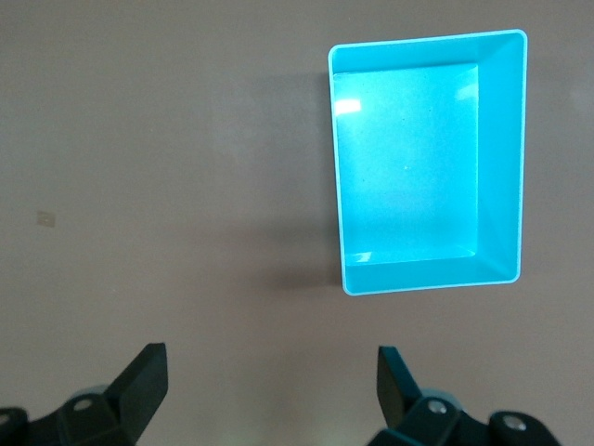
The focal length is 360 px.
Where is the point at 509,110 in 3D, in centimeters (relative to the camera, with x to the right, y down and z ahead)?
(27.8, -15.2, 47.2)

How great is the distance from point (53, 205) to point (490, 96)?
68.3 cm

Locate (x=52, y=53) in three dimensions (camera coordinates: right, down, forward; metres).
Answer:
(-0.365, -0.253, 0.526)

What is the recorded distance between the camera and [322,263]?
1.894ft

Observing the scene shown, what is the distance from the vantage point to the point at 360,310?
591mm

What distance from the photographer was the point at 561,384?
611 mm

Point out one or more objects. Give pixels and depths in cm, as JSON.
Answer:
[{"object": "box", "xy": [501, 158], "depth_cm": 49.8}]

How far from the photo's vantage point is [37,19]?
518mm

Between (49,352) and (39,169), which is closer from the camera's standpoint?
(39,169)

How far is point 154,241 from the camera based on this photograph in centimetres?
57.3

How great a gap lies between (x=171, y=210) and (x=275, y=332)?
0.854ft

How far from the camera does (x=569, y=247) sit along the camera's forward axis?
0.570 metres

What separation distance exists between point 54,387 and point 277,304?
422 mm

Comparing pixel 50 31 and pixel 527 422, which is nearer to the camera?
pixel 527 422

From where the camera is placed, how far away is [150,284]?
586 millimetres

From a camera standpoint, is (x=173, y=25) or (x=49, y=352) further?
(x=49, y=352)

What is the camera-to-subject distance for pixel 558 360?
603mm

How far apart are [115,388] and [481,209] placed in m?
0.562
